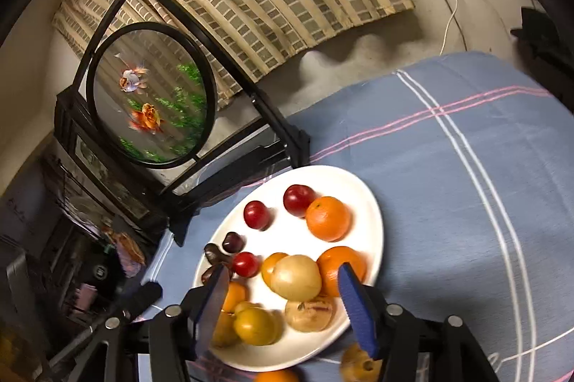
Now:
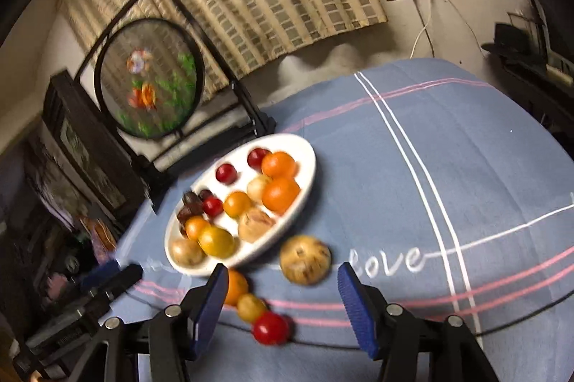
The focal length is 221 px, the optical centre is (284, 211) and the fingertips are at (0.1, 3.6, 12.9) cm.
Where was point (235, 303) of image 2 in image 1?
out of view
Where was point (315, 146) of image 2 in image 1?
[370, 183]
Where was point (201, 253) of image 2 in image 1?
[237, 337]
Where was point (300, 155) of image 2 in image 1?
[354, 199]
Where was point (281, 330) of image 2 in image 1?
out of view
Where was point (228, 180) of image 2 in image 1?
[259, 224]
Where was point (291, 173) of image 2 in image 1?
[345, 227]
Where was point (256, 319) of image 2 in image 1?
out of view
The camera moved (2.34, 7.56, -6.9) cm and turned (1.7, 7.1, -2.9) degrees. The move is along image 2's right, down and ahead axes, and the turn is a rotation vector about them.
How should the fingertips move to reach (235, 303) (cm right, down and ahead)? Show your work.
In image 1: out of view, so can't triangulate
Depth by eye ~ 19.8 cm
Right of the camera ~ -4.8 cm
Down from the camera ~ 8.9 cm
Offset = (right, down, depth) - fingertips = (-4.8, 8.9, 19.8) - (0.1, 3.6, 12.9) = (-4.9, 5.3, 6.9) cm
Would the fingertips close on that exact spot? no
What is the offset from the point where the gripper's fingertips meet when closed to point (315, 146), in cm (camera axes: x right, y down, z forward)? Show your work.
In image 1: (370, 183)
Lens distortion: small
Without the rotation = (370, 183) rotated by (-1.7, -7.1, 2.9) degrees = (341, 194)
Disparity in y = 194 - 146 = 48 px
Pixels from centre = 194 - 211 = -17 px
Depth = (focal length * move down - pixels from centre * move ahead) / disparity = (221 * 7.56 - (-17) * (-6.9)) / 48 = (1670.76 - 117.3) / 48 = 1553.46 / 48 = 32.4 cm
Right of the camera ~ 4.6 cm
Down from the camera ~ -9.9 cm
Offset = (right, down, depth) - fingertips = (4.6, -9.9, 32.4) - (0.1, 3.6, 12.9) = (4.5, -13.5, 19.5) cm
Would the fingertips close on that exact spot? no
